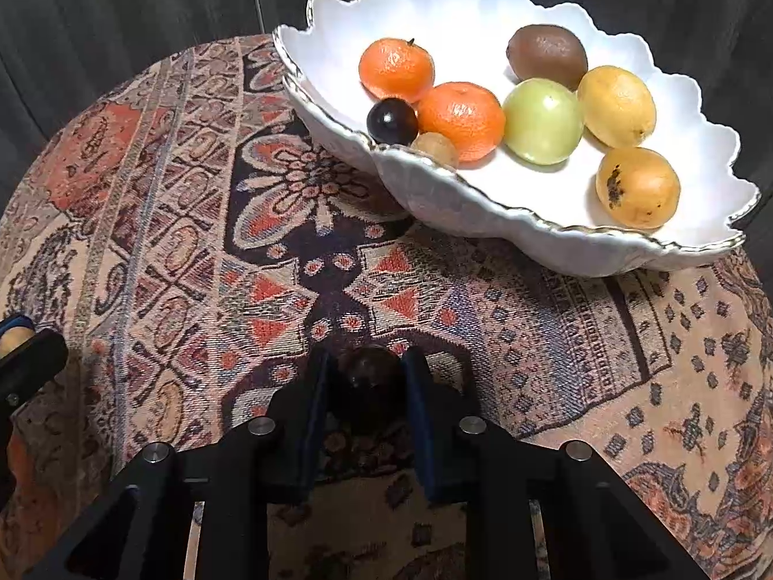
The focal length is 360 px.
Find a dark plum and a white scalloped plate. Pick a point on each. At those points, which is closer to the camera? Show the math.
Dark plum: at (389, 122), depth ≈ 15.7 cm
White scalloped plate: at (451, 15), depth ≈ 23.1 cm
Depths: 15.7 < 23.1
Closer: dark plum
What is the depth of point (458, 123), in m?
0.157
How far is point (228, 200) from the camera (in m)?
0.178
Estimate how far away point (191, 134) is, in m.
0.213
